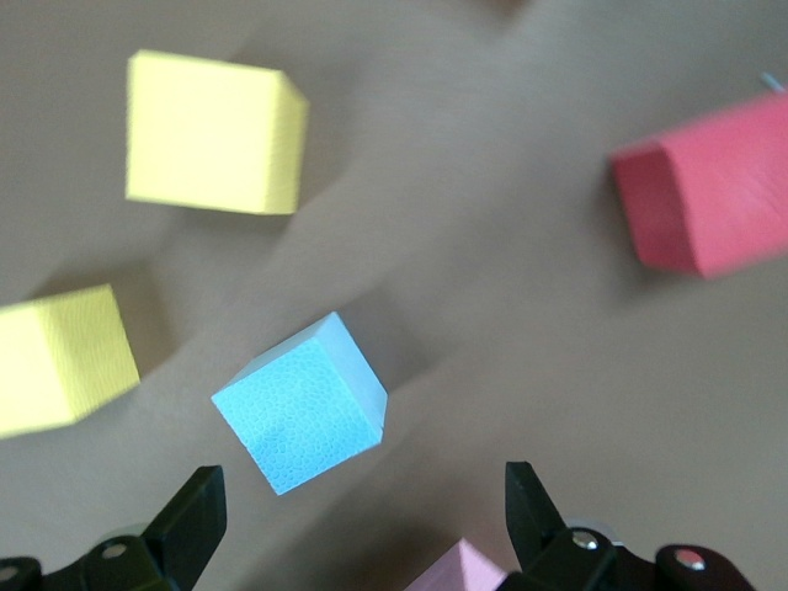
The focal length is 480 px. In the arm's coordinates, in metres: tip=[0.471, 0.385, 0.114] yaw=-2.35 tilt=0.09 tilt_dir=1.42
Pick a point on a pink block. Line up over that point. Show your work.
Pink block: pixel (704, 185)
Spot straight below the gripper: (390, 365)
Offset right in the image ≈ 0.138 m
Offset up in the image ≈ 0.098 m
Image right, in the arm's axes = (cos(yaw), sin(yaw)) = (cos(-2.35), sin(-2.35)) = (-0.703, -0.711)
Image up, in the arm's axes = (-sin(yaw), cos(yaw)) = (0.711, -0.703)
Move = offset right × image right + offset up × image up = 0.138 × (-0.703, -0.711) + 0.098 × (0.711, -0.703) = (-0.027, -0.167) m
New position = tip + move = (0.471, 0.385) + (-0.027, -0.167) = (0.444, 0.218) m
Length of the move = √((-0.027)² + (-0.167)²) = 0.169 m
Lined up already (within 0.02 m)? 0.169 ≥ 0.02, so no
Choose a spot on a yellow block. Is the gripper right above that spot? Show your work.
Yellow block: pixel (67, 362)
Spot straight below the gripper: (390, 365)
Offset right in the image ≈ -0.155 m
Offset up in the image ≈ 0.017 m
Image right, in the arm's axes = (cos(yaw), sin(yaw)) = (cos(-2.35), sin(-2.35)) = (-0.703, -0.711)
Image up, in the arm's axes = (-sin(yaw), cos(yaw)) = (0.711, -0.703)
Move = offset right × image right + offset up × image up = -0.155 × (-0.703, -0.711) + 0.017 × (0.711, -0.703) = (0.121, 0.098) m
New position = tip + move = (0.471, 0.385) + (0.121, 0.098) = (0.592, 0.483) m
Length of the move = √(0.121² + 0.098²) = 0.156 m
Lined up (within 0.02 m)? 0.156 ≥ 0.02, so no
